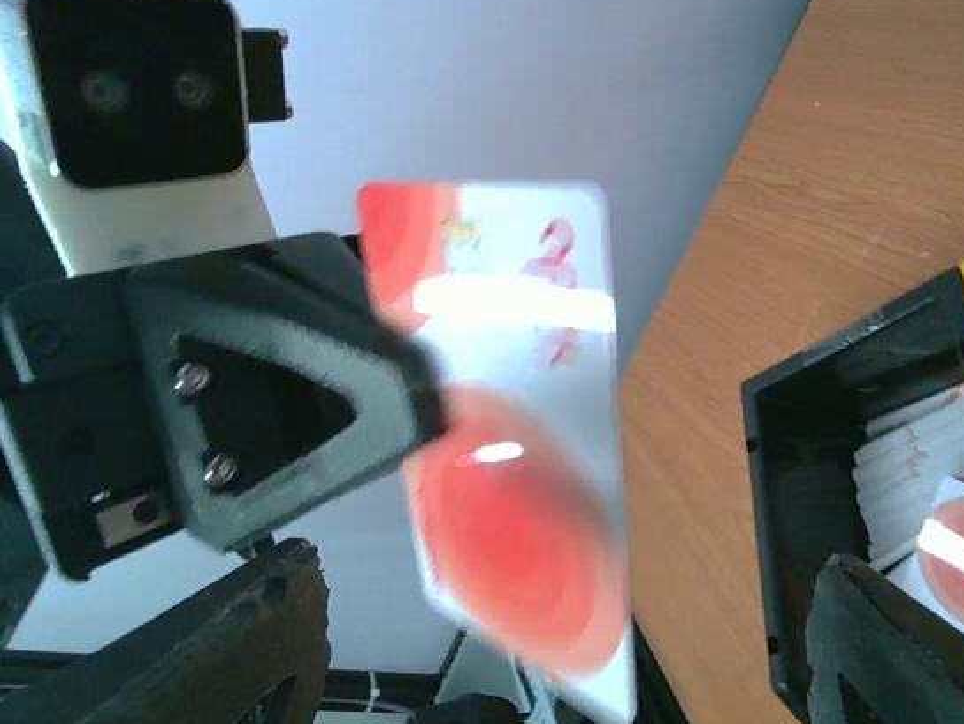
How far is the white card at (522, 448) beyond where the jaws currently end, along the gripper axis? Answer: 0.5 inches
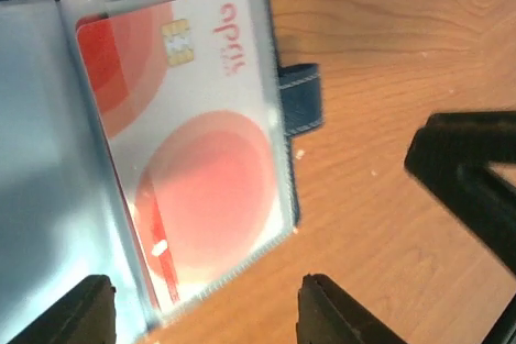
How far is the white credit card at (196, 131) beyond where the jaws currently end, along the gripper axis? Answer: 1.6 inches
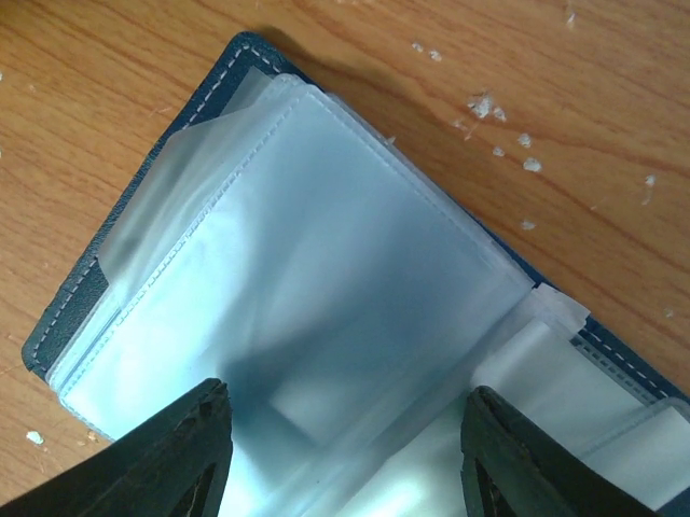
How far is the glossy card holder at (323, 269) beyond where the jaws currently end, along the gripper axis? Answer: 0.5 inches
